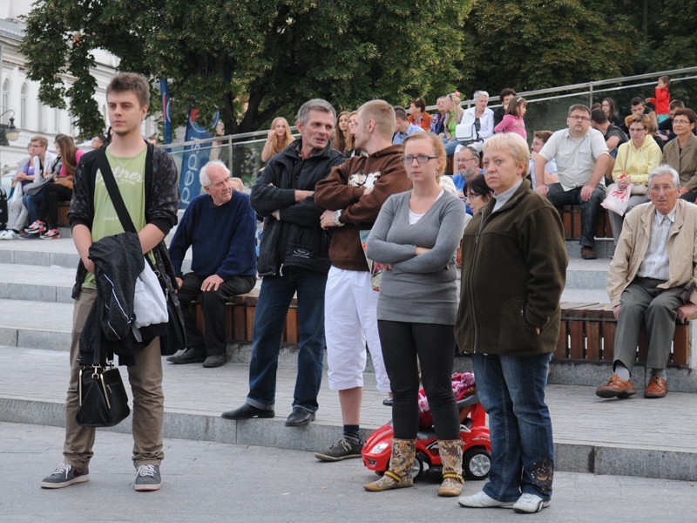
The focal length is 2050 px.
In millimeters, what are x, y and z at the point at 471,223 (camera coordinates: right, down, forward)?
(658, -202, 10921)

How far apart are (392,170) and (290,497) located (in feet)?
7.50

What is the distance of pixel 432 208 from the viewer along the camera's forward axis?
37.4ft

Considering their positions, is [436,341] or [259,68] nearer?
[436,341]

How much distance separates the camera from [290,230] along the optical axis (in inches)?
522

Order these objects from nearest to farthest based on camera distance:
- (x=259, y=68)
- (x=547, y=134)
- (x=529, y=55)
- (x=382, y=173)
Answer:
(x=382, y=173)
(x=547, y=134)
(x=259, y=68)
(x=529, y=55)

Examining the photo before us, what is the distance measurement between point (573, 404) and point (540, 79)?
62.8 meters

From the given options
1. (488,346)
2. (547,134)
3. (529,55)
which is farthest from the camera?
(529,55)

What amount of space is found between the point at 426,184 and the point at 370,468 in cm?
168

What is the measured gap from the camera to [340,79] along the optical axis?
59.0m

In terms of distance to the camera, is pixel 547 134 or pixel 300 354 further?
pixel 547 134

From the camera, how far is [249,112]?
65397 mm

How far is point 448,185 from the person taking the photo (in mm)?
13596

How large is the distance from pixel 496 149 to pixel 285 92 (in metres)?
52.6

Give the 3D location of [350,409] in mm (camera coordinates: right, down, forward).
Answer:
(14, 918, 12718)

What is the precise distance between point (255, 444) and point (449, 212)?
127 inches

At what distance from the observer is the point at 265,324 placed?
13560 millimetres

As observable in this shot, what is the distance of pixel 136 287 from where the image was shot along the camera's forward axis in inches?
441

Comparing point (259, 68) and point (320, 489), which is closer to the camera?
point (320, 489)

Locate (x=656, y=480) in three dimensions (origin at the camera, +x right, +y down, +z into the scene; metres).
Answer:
(1.78, 1.27, 11.83)

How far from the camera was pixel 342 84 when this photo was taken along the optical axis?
5895cm

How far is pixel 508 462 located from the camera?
10691mm

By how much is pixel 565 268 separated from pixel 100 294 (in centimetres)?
250
